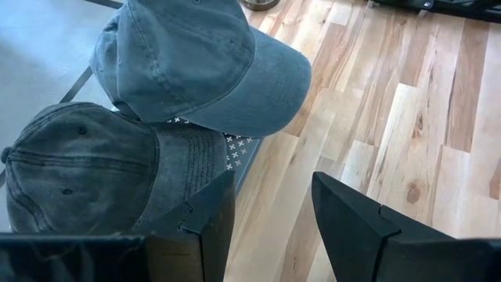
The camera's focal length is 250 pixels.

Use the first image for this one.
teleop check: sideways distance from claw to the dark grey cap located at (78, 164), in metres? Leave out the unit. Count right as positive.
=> -0.174
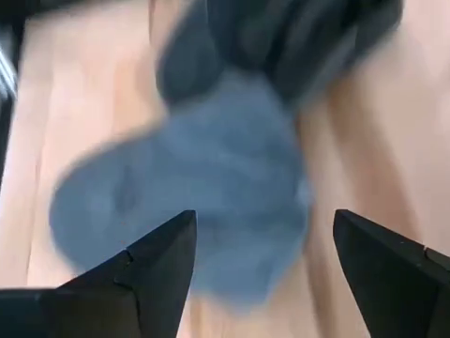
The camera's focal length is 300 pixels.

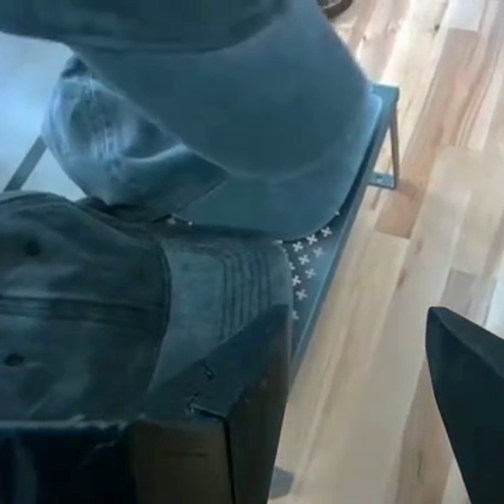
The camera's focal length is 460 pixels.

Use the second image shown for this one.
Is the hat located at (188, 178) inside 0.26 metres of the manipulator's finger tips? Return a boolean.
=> true
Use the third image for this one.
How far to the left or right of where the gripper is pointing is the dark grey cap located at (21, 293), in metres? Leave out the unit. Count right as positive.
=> -0.175
